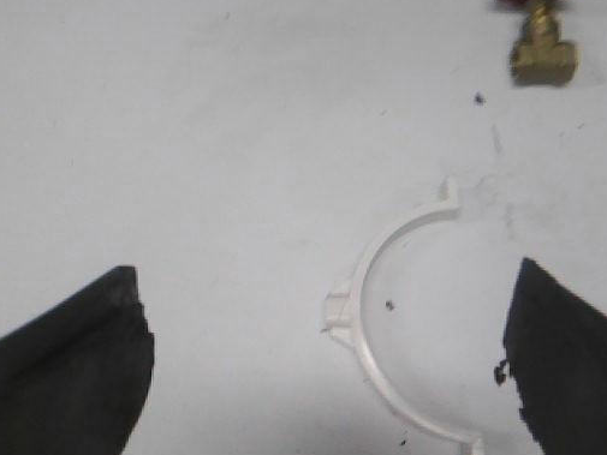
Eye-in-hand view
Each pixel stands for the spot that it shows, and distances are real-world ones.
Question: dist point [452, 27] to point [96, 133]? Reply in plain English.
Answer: 0.236 m or so.

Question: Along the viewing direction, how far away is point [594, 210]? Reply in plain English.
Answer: Point [594, 210] sits about 0.327 m away.

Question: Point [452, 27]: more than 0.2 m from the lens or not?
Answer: yep

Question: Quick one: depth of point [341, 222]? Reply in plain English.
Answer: 0.335 m or so.

